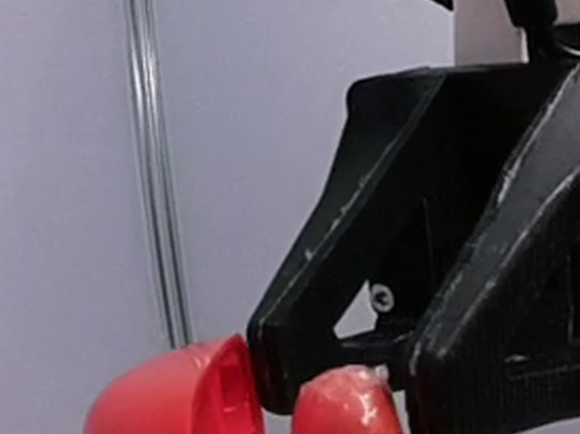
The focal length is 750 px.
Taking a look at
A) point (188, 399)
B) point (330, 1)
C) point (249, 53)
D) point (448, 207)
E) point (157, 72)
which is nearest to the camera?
point (188, 399)

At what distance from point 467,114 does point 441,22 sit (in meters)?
0.707

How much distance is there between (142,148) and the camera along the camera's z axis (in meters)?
1.020

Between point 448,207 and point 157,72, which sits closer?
point 448,207

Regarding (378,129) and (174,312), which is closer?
(378,129)

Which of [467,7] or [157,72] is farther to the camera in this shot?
[157,72]

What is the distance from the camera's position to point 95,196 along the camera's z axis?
3.085 ft

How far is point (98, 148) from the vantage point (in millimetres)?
953

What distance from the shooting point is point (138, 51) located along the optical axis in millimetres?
1015

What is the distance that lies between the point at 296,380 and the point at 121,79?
0.948m

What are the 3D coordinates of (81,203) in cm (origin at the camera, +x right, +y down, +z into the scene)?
(-26.3, -1.7, 91.7)

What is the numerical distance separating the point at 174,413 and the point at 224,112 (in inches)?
36.25

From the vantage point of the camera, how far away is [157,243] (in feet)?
3.365

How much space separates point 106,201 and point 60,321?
6.93 inches

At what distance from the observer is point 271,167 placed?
947mm

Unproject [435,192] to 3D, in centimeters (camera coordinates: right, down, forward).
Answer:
(3.2, -0.5, 16.0)

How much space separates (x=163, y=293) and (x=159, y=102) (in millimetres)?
267

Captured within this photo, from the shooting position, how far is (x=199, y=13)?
0.980 meters

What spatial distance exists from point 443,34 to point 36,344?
0.590 m

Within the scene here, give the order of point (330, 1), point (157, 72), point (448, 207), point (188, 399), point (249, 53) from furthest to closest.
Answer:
point (157, 72), point (249, 53), point (330, 1), point (448, 207), point (188, 399)

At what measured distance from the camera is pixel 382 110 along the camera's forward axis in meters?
0.150

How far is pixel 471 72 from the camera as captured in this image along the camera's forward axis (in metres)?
0.151

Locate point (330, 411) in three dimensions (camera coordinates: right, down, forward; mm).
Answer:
(4, 21, 77)
